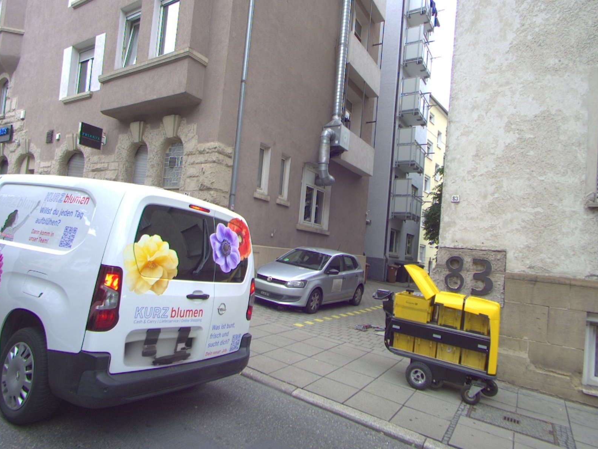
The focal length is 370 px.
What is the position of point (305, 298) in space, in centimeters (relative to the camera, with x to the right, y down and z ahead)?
(15, 155, 804)

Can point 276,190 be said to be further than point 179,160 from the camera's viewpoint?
Yes

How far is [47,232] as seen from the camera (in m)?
2.87

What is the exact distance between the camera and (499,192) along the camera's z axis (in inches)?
211

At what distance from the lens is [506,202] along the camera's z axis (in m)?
5.31

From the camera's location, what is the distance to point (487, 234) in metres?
5.39

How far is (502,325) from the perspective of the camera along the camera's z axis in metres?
4.47

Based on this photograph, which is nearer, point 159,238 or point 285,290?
point 159,238

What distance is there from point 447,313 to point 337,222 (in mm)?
9382

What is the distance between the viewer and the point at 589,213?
4.77 m

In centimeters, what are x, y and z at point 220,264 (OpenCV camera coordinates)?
(-69, 34, 323)

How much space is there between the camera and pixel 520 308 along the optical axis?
16.4 ft

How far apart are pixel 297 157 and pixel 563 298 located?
802cm

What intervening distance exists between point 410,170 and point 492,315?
18322mm

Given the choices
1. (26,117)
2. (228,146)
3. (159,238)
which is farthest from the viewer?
(26,117)

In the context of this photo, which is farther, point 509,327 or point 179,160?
point 179,160

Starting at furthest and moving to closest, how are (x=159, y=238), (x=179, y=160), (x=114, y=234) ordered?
1. (x=179, y=160)
2. (x=159, y=238)
3. (x=114, y=234)

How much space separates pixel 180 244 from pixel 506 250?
4.45 meters

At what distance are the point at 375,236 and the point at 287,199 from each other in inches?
392

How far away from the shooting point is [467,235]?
554 centimetres

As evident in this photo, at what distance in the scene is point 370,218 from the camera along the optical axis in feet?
65.7

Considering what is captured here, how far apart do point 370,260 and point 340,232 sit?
247 inches

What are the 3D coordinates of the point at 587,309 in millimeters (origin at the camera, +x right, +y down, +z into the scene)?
(3659, 1042, 4614)
